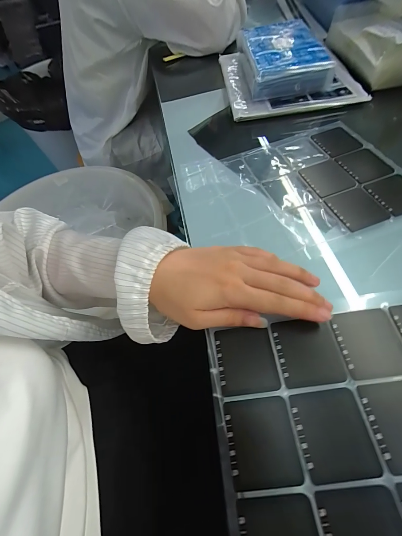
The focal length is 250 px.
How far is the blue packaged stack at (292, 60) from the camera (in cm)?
44.5
